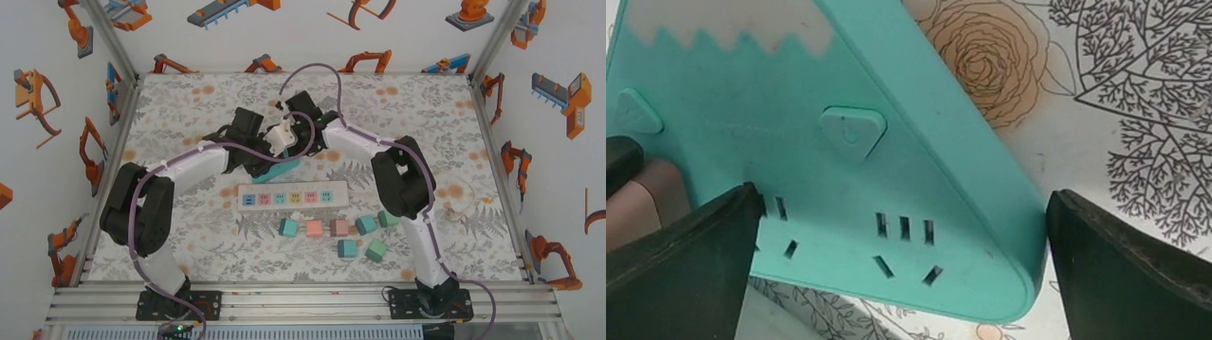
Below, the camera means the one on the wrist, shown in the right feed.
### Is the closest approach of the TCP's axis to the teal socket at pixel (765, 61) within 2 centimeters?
Nope

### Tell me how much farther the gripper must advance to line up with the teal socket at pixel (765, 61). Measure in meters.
0.011 meters

